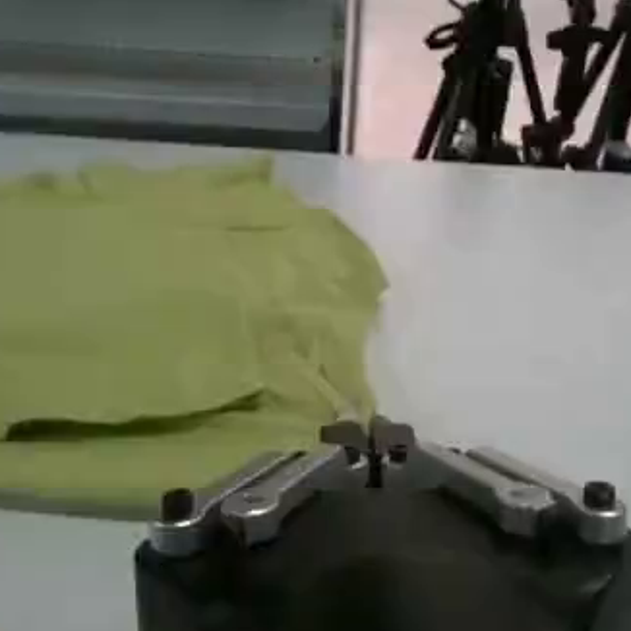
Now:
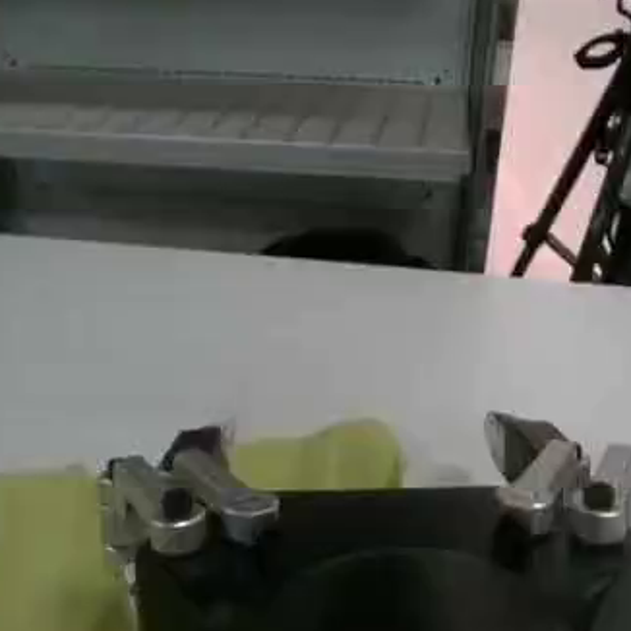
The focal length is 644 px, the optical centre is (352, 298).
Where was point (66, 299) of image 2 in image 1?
[6, 159]
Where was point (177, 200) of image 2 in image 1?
hidden
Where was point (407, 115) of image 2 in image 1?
[285, 83]
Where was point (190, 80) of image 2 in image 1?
[100, 54]
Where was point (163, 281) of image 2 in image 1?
[73, 152]
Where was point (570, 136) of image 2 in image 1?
[427, 108]
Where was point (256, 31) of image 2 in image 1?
[158, 13]
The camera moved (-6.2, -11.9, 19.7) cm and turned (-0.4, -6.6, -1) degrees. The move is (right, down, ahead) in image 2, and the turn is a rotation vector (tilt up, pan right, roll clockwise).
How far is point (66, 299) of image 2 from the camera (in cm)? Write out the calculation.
Match in image 1: (6, 159)
Lens distortion: small
Without the rotation = (6, 159) rotated by (0.4, 6.6, 1) degrees = (98, 157)
Disparity in y = 157 − 299 = -142 px
Pixels from centre = 157 − 298 = -141 px
Depth = (focal length × move down − pixels from centre × move ahead) / disparity = (644 × (-11.9) − (-141) × 19.7) / (-142) = (-7663.6 − (-2777.7)) / (-142) = -4885.9 / (-142) = 34.4 cm
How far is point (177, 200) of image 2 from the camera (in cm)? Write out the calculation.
Match in image 1: hidden, so can't triangulate
Estimated depth ≈ 122.9 cm
